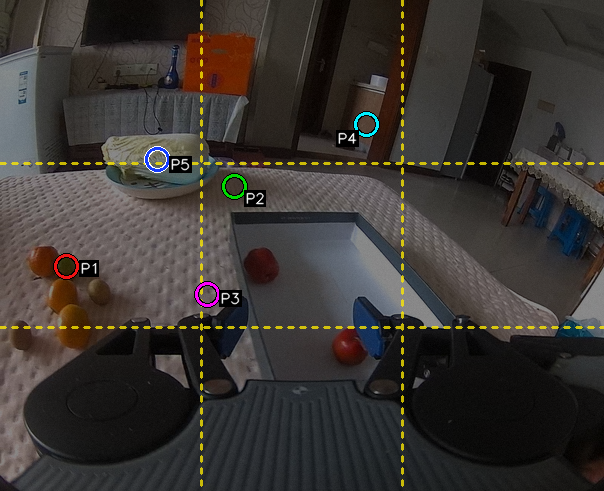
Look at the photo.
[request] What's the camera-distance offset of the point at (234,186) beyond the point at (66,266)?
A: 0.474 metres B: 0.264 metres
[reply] B
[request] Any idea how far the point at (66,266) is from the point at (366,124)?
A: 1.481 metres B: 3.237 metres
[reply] B
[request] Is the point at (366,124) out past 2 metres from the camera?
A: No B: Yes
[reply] B
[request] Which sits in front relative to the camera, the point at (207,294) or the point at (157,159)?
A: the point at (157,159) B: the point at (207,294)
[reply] B
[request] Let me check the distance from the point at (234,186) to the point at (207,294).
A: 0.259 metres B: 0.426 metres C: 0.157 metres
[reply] A
